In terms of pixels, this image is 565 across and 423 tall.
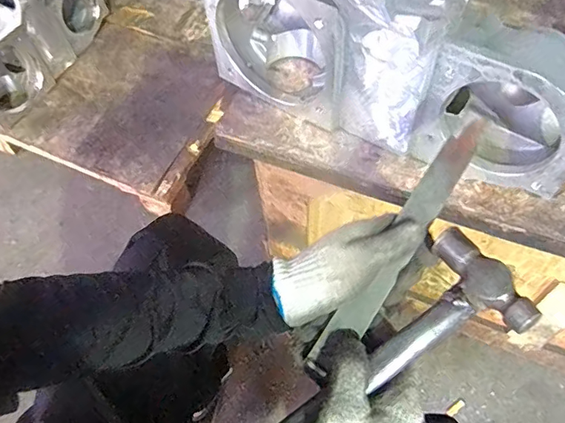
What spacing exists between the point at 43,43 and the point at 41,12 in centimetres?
7.6

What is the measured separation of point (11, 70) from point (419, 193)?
1.322 m

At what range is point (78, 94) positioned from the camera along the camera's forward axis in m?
1.344

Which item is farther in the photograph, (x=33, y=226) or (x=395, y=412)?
(x=33, y=226)

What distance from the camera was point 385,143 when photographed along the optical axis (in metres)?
0.609

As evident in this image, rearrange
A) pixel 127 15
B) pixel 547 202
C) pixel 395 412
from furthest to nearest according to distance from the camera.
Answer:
1. pixel 127 15
2. pixel 547 202
3. pixel 395 412

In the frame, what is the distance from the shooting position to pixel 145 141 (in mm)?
1215

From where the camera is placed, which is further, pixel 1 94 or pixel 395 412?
pixel 1 94

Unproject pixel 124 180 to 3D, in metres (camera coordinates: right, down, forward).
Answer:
(-0.386, -0.076, 1.161)

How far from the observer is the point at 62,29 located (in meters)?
1.310

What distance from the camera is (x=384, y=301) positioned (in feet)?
1.245

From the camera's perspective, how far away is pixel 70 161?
1198 mm

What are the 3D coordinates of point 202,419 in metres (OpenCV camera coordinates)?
(-0.161, 0.418, 0.939)

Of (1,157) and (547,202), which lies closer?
(547,202)

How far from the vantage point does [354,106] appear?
586 mm

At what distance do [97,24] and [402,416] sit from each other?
1.478 m

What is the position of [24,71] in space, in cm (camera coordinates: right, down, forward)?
(-70.1, -38.1, 129.8)

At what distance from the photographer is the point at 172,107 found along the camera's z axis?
4.208ft

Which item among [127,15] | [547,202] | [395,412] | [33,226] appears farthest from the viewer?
[127,15]

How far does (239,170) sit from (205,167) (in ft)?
0.381

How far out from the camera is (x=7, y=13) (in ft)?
3.876

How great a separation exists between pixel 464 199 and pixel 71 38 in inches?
48.66

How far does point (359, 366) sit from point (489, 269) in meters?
0.120
